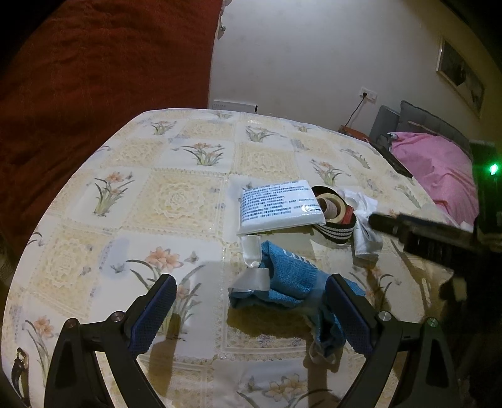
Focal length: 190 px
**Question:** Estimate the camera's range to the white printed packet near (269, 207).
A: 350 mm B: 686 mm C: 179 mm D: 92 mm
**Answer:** C: 179 mm

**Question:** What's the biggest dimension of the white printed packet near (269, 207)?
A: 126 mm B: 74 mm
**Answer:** B: 74 mm

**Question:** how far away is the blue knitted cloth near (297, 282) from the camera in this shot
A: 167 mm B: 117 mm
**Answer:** B: 117 mm

